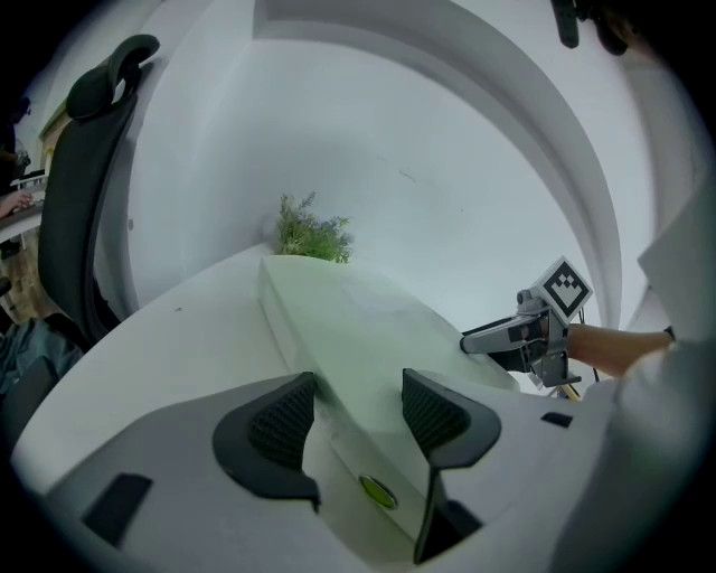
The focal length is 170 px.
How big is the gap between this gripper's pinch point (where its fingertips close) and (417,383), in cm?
3.4

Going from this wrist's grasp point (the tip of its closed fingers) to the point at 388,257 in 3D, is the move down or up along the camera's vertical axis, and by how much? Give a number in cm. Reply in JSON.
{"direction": "up", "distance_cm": 12.7}

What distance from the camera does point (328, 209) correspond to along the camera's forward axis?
376mm

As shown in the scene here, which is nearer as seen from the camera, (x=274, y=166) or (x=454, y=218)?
(x=274, y=166)

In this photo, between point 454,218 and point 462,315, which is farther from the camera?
point 462,315

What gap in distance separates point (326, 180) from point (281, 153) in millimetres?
129

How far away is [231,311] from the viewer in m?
0.185

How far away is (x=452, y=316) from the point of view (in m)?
0.528

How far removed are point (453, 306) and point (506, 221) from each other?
1.042 feet

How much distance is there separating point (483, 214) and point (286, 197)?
1.687 ft

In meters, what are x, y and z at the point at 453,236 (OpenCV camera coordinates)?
(0.258, -0.135, 0.416)

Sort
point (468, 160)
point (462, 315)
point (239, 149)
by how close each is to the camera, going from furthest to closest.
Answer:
1. point (462, 315)
2. point (468, 160)
3. point (239, 149)

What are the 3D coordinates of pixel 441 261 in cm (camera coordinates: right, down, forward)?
(23.2, -7.0, 44.6)

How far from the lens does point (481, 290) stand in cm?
49.4

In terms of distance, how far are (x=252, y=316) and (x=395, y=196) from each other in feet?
1.253

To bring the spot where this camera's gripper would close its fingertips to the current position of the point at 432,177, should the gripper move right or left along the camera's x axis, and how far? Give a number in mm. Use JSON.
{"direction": "right", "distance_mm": 171}

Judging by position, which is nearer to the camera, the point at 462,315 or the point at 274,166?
the point at 274,166

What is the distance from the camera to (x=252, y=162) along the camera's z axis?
0.315 meters

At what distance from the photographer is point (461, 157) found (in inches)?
12.91

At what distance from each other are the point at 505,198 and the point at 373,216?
40.4cm

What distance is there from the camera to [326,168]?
1.106ft

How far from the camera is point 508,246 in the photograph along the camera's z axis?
43.2 cm

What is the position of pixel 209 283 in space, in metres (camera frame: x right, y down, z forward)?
(-0.221, -0.004, 0.201)

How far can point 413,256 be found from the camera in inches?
17.19

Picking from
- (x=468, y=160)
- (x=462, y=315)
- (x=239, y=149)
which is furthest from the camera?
(x=462, y=315)

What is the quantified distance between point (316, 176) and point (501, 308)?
0.759 m

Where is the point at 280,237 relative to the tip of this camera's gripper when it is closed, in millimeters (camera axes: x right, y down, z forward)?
(-175, -156, 220)
